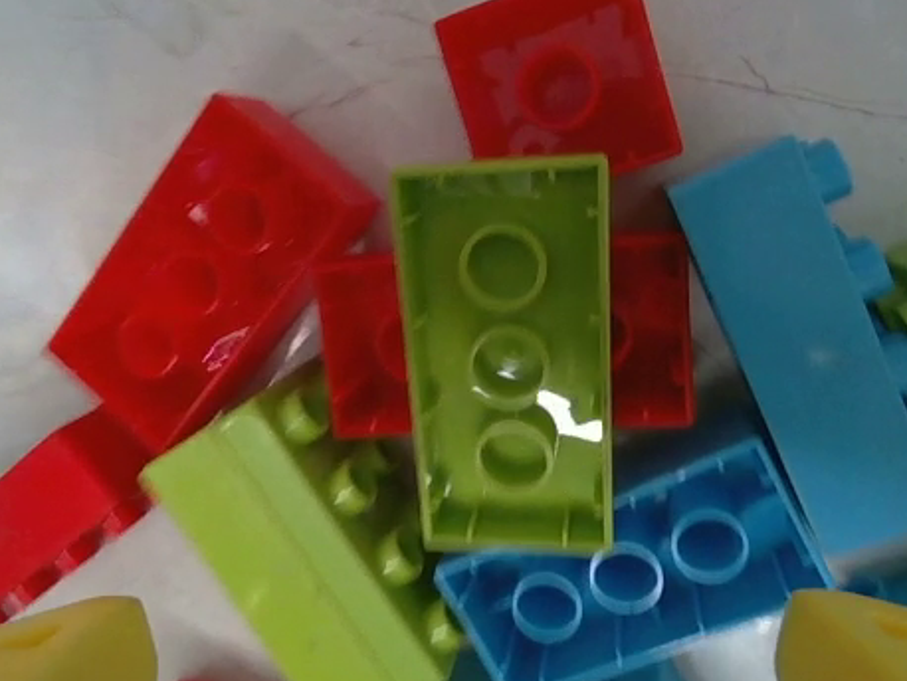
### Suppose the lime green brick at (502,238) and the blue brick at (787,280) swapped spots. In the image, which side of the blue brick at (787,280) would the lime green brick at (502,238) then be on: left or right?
Right.

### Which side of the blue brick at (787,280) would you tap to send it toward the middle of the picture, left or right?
Right.

